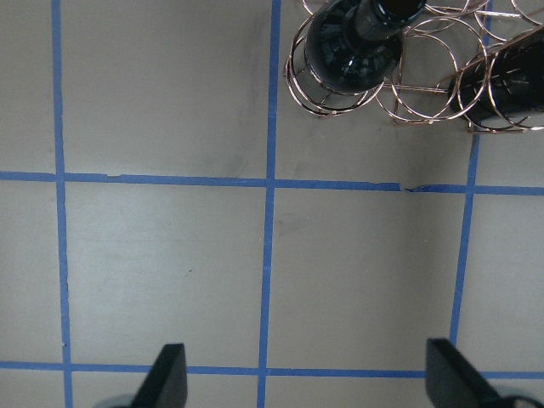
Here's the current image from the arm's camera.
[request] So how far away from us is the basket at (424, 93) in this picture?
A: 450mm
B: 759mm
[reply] A
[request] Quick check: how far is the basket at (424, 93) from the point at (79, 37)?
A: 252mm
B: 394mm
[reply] B
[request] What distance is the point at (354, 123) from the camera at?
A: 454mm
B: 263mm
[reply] A
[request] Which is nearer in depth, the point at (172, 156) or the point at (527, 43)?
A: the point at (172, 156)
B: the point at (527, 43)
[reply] B
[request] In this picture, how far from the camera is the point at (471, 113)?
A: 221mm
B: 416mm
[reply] B
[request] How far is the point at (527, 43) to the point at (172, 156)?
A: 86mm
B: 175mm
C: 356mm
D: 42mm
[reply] C
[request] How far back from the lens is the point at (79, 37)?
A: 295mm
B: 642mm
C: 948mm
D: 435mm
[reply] D
